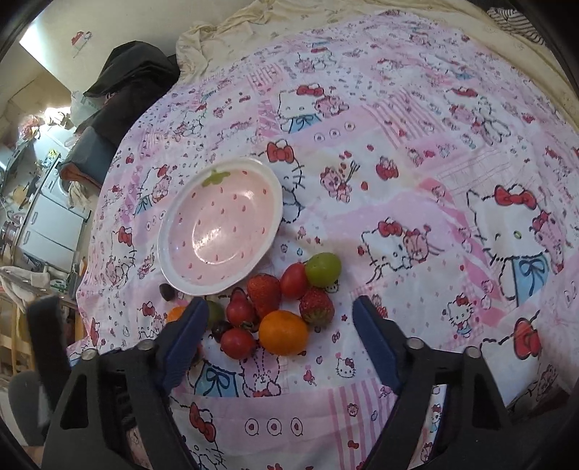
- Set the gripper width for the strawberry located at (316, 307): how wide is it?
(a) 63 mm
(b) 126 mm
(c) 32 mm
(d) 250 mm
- c
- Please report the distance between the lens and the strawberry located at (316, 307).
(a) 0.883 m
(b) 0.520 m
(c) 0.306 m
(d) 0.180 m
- d
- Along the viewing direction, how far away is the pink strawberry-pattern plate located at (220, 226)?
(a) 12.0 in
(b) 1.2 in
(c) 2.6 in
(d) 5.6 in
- a
